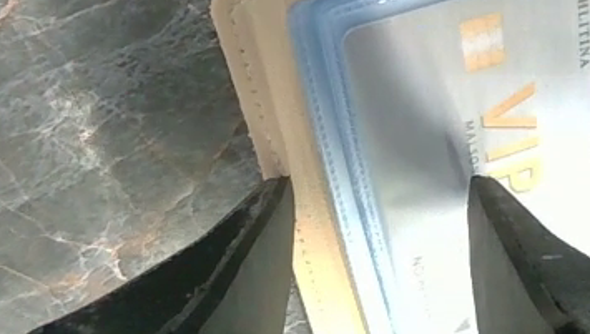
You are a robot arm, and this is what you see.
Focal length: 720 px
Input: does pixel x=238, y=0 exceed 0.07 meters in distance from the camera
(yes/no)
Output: yes
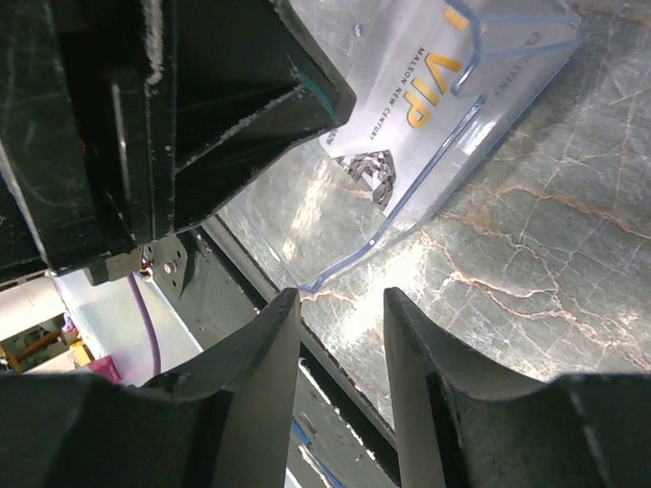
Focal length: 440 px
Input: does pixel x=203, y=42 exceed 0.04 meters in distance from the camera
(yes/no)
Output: yes
